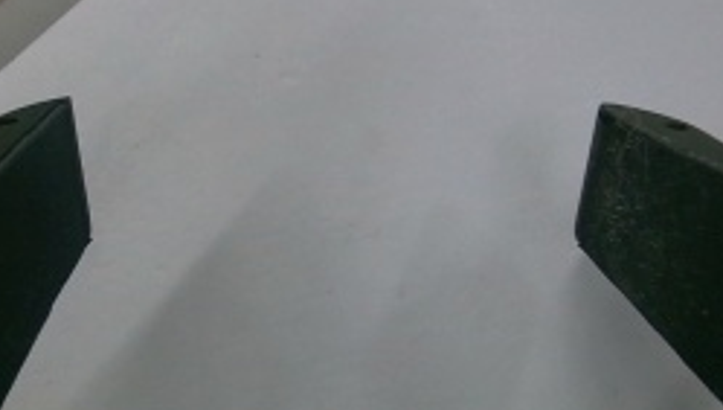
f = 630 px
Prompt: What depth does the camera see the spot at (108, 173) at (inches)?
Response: 5.4 inches.

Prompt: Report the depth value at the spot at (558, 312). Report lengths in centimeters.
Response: 12.2 centimeters.

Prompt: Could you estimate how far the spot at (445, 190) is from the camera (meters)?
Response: 0.132 meters.

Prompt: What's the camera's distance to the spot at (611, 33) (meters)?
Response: 0.146 meters.

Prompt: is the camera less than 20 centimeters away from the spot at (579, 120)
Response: Yes.

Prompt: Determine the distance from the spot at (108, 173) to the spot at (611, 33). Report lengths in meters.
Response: 0.118 meters.

